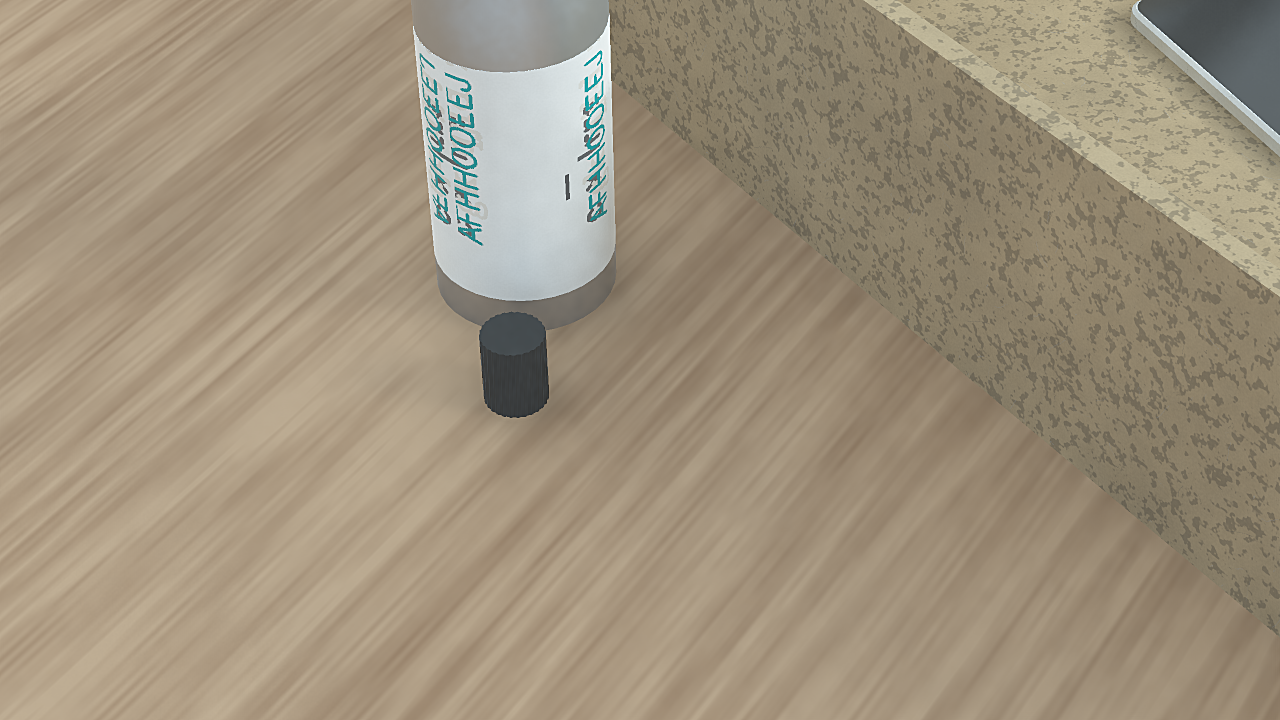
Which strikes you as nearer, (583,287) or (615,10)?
(583,287)

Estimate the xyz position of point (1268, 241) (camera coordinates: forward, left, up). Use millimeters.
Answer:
(868, -233, 44)

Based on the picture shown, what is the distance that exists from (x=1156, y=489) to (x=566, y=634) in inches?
7.67

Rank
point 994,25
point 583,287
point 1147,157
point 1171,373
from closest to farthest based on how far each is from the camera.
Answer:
point 1171,373 < point 583,287 < point 1147,157 < point 994,25

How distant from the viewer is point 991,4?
0.988m

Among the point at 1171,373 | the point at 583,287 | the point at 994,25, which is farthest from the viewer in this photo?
the point at 994,25

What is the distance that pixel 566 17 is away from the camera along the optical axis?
75.9 cm

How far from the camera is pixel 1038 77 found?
0.948 meters

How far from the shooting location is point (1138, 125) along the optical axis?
3.027ft

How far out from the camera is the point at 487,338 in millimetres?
795

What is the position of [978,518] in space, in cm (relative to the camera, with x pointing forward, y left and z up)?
(76.8, -11.1, -5.2)

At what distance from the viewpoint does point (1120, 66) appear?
3.126 feet

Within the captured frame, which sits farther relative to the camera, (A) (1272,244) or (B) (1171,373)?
(A) (1272,244)

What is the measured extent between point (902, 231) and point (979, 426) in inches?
2.90

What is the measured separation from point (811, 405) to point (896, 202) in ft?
0.251

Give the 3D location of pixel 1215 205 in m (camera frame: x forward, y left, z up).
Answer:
(0.884, -0.217, 0.058)

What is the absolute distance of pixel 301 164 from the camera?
917mm

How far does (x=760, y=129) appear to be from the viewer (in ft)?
2.859

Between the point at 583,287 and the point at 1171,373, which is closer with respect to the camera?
the point at 1171,373

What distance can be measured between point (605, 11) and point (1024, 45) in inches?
9.92

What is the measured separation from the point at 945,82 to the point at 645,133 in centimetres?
19.4

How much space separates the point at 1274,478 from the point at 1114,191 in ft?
0.322

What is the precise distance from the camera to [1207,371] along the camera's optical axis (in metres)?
0.706
